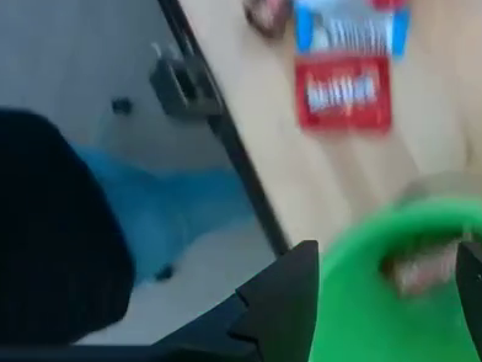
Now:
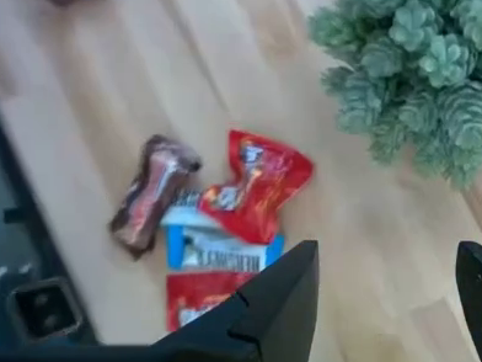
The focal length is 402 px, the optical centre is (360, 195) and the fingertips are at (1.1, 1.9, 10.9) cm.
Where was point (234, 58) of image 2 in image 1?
out of view
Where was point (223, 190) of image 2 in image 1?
out of view
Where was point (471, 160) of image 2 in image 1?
out of view
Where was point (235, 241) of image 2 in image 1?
[363, 14]
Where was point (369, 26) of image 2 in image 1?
out of view
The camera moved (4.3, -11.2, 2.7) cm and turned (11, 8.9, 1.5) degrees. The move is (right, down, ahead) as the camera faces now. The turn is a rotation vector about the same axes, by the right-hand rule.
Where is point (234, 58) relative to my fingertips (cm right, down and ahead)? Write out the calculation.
Same point in image 1: out of view, so can't triangulate
Depth: about 31.5 cm
Right of the camera = (x - centre x) * depth / focal length = (234 - 360) * 31.5 / 402 = -9.9 cm
Down from the camera = (y - centre y) * depth / focal length = (58 - 195) * 31.5 / 402 = -10.7 cm
Offset = (right, down, depth) - fingertips = (-9.9, -10.7, 31.5) - (1.1, 1.9, 10.9) = (-11.0, -12.6, 20.6) cm
Between the fingers? no
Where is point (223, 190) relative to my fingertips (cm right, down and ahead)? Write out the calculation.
Same point in image 1: out of view, so can't triangulate
Depth: about 29.1 cm
Right of the camera = (x - centre x) * depth / focal length = (223 - 360) * 29.1 / 402 = -9.9 cm
Down from the camera = (y - centre y) * depth / focal length = (190 - 195) * 29.1 / 402 = -0.4 cm
Offset = (right, down, depth) - fingertips = (-9.9, -0.4, 29.1) - (1.1, 1.9, 10.9) = (-11.0, -2.3, 18.2) cm
Between the fingers? no
